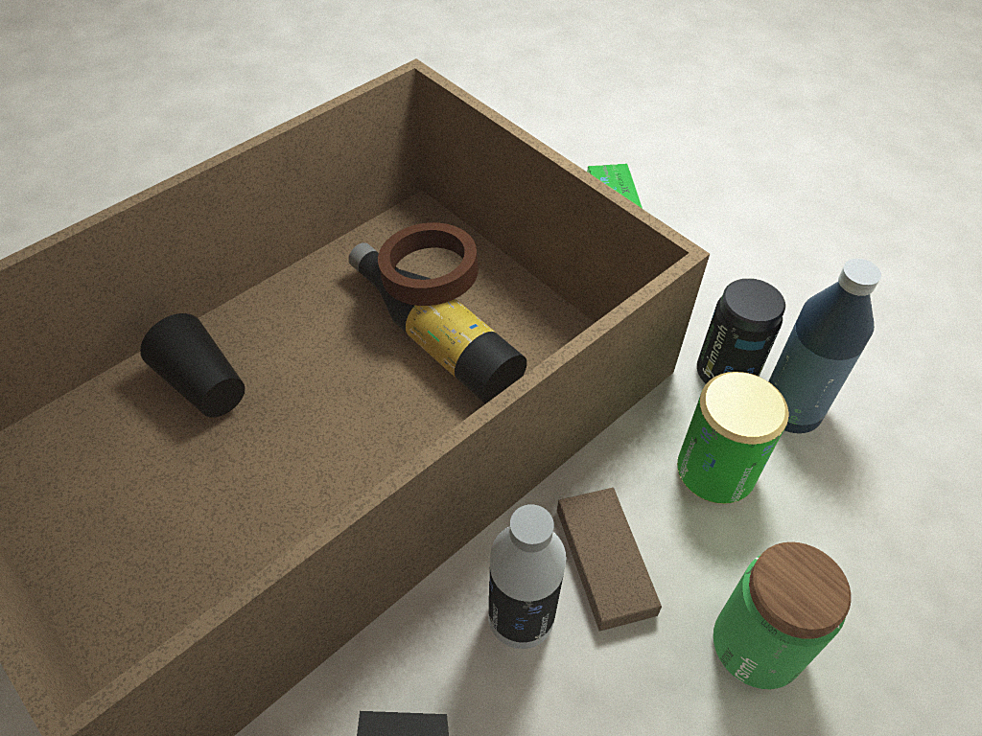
[request] How far into the scene is the jar at <741, 329>, counting from the camera?
[A] 23.6 cm [B] 42.8 cm [C] 77.4 cm [D] 140.0 cm
[reply] C
[request] Next: the bottle at <526, 578> or the can at <731, 436>, which is closer to the camera?
[A] the bottle [B] the can
[reply] A
[request] How much farther from the viewer is the surface at <222, 234> than the surface at <831, 684>?
[A] 17.6 cm [B] 30.0 cm [C] 51.1 cm [D] 87.1 cm
[reply] A
[request] If I'm looking through this camera, how far away is the box at <608, 559>?
[A] 125.9 cm [B] 71.6 cm
[reply] B
